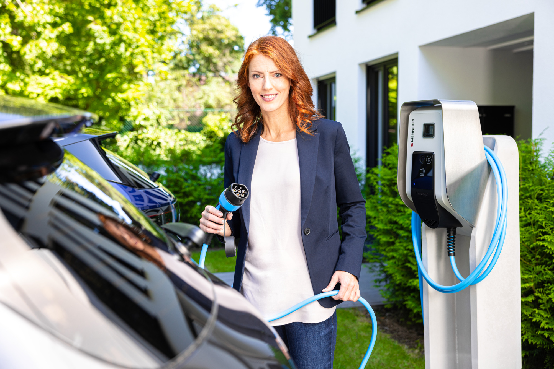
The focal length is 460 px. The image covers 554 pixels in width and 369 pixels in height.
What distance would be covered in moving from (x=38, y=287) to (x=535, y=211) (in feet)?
9.33

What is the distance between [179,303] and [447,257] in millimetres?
1703

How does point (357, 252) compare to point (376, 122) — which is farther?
point (376, 122)

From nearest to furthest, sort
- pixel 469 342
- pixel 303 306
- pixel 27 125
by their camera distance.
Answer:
pixel 27 125 → pixel 303 306 → pixel 469 342

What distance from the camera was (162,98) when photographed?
24.1 m

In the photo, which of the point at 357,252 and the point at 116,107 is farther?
the point at 116,107

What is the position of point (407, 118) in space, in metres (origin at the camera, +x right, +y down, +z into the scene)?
(0.64, -0.33, 2.27)

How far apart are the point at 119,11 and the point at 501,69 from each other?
624 centimetres

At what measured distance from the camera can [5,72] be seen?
789cm

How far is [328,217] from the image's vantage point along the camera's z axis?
6.49ft

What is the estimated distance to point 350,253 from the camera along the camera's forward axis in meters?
1.96

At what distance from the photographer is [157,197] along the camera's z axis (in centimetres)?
346

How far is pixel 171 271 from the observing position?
1157 millimetres

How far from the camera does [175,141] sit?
10617 mm

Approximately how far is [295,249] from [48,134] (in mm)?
1176

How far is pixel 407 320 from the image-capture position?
427 centimetres

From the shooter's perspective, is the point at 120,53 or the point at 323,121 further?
the point at 120,53

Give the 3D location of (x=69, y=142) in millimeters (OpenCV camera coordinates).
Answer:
(-1441, -291, 3195)

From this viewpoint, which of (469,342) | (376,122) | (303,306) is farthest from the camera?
(376,122)

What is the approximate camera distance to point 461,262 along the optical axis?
7.65 ft

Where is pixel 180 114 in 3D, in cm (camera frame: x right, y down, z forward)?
(-386, -280, 1841)

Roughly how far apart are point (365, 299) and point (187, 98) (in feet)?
91.0

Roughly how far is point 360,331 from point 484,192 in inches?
94.1
